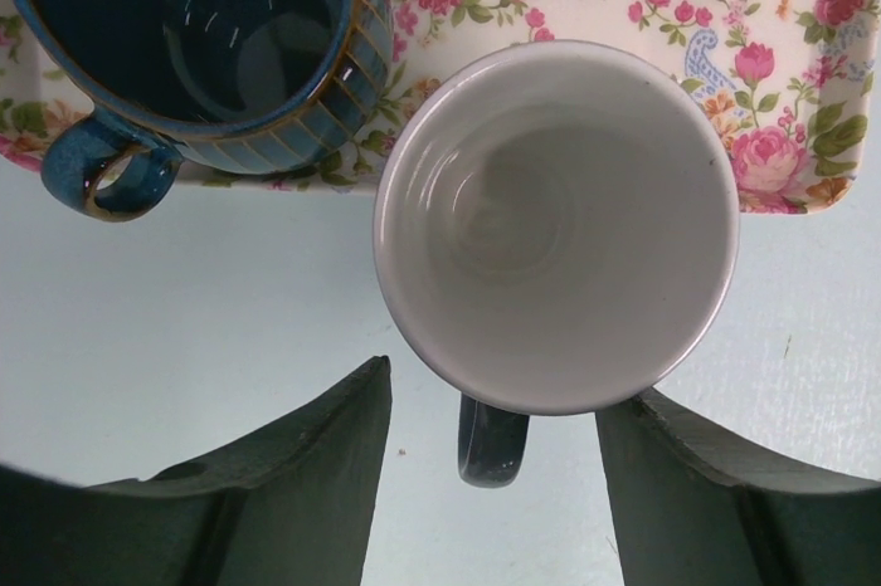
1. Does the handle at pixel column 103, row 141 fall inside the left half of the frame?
yes
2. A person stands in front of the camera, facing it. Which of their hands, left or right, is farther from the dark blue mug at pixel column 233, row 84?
left
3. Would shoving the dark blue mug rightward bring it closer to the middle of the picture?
yes
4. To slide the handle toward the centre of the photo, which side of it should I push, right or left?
left
